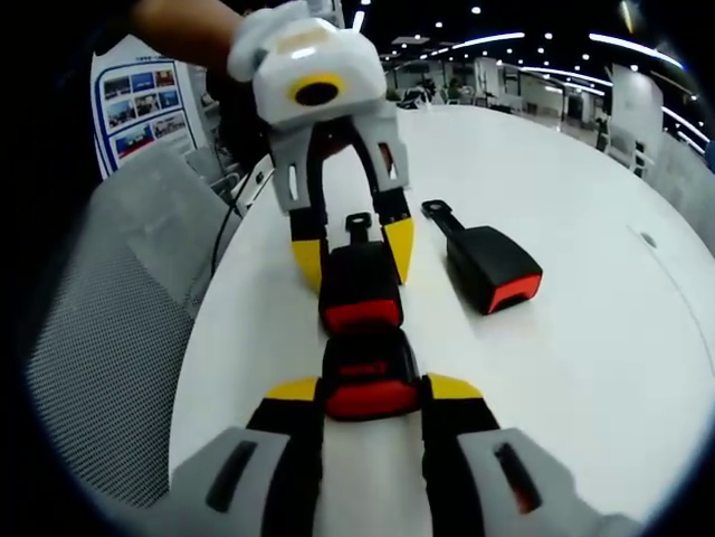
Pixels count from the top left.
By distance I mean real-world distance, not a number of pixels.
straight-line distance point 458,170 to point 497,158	0.128 m
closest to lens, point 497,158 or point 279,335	point 279,335
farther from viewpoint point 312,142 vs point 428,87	point 428,87
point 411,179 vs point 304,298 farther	point 411,179
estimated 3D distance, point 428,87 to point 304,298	6.386 m
